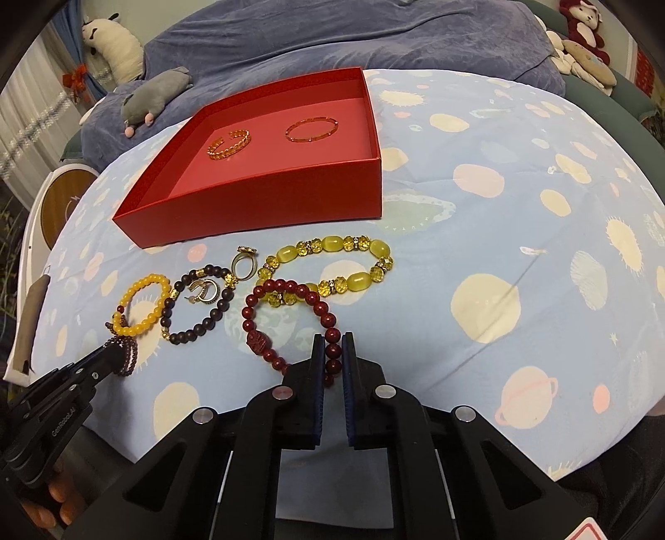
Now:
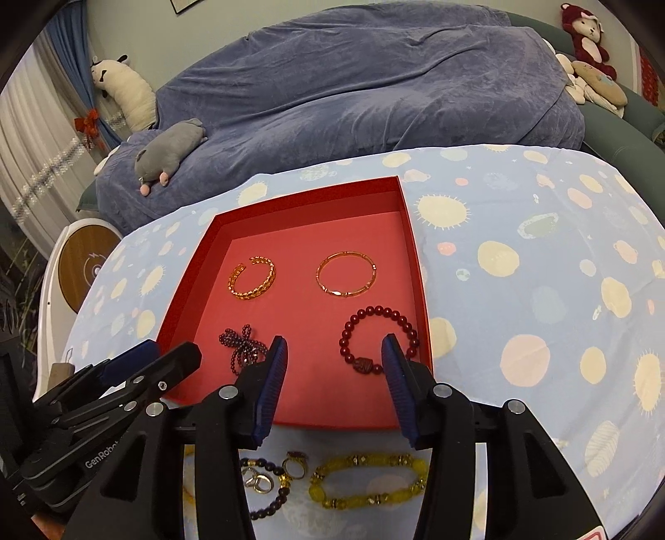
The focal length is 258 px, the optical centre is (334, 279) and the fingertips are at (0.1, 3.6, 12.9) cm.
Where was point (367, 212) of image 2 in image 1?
[334, 98]
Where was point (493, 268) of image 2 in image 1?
[444, 127]
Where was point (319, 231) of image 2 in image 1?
[292, 111]
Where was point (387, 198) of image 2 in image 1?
[351, 85]
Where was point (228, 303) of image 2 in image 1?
[206, 163]
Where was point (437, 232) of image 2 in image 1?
[394, 107]
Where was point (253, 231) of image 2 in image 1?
[233, 120]
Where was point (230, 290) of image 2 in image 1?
[208, 153]
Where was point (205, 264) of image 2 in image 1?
[186, 143]
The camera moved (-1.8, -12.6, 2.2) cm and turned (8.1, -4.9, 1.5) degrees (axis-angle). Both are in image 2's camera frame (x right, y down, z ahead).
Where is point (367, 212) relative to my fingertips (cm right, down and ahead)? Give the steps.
Same point in image 1: (334, 98)
Lens distortion: too large to triangulate
Depth ≈ 30.0 cm
Right of the camera ≈ 4.0 cm
Down from the camera ≈ -8.0 cm
Offset = (right, down, depth) - fingertips = (4.0, -8.0, 30.0) - (0.1, 3.6, 12.9) = (3.9, -11.6, 17.1) cm
Would the fingertips close on that exact spot? no
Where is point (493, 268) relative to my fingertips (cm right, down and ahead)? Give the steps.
Same point in image 1: (444, 127)
Lens distortion: too large to triangulate
Depth ≈ 21.6 cm
Right of the camera ≈ 15.5 cm
Down from the camera ≈ -1.1 cm
Offset = (right, down, depth) - fingertips = (15.5, -1.1, 21.6) - (0.1, 3.6, 12.9) = (15.4, -4.7, 8.7) cm
Would the fingertips close on that exact spot? no
